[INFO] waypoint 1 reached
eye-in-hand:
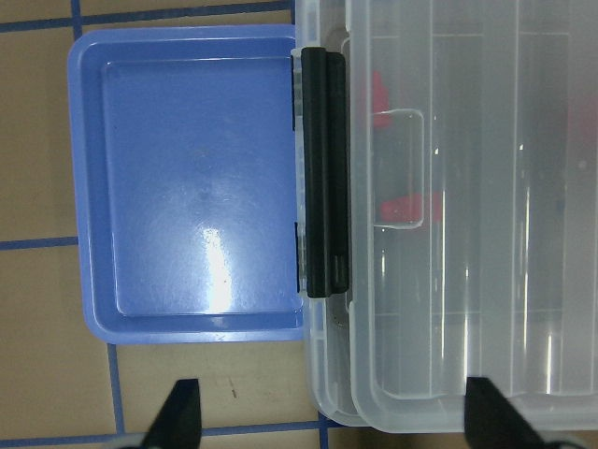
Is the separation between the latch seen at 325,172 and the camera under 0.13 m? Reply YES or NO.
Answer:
NO
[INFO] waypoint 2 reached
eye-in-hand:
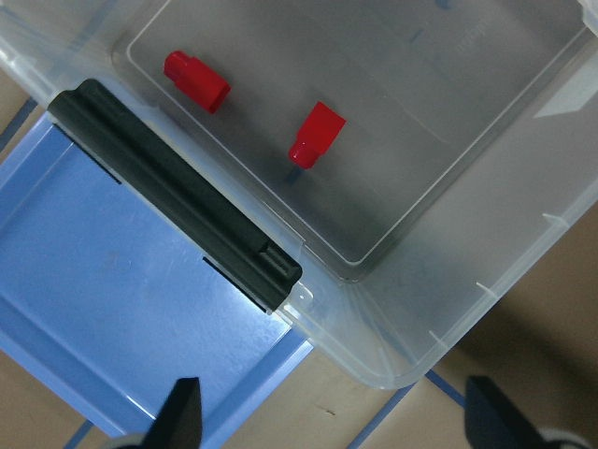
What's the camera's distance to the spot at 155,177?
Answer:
0.256 m
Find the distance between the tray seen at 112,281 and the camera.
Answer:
0.436 m
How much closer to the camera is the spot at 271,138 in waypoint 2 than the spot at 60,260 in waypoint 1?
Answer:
0.066 m
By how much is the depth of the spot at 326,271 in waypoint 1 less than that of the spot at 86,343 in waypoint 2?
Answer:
0.129 m
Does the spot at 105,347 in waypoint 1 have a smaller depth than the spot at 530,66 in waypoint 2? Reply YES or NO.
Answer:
NO
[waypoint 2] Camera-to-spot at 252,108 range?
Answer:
0.418 m
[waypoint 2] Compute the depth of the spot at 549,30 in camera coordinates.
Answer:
0.414 m
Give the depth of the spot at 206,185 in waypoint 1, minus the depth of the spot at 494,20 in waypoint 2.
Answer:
0.068 m
